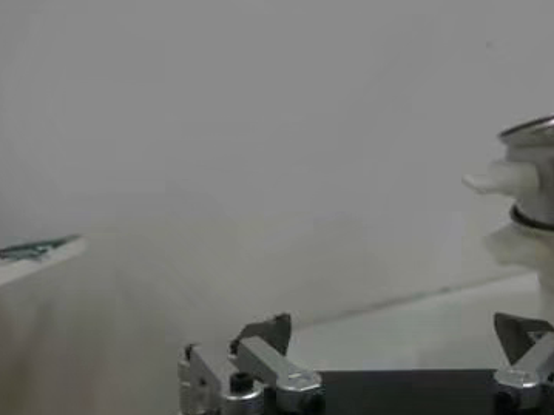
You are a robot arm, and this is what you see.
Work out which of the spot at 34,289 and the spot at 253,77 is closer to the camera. The spot at 253,77.
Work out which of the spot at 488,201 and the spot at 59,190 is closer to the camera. The spot at 488,201.
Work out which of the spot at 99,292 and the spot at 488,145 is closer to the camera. The spot at 488,145.
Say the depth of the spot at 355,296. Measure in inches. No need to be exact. 29in.
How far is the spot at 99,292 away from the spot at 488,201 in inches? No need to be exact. 23in.
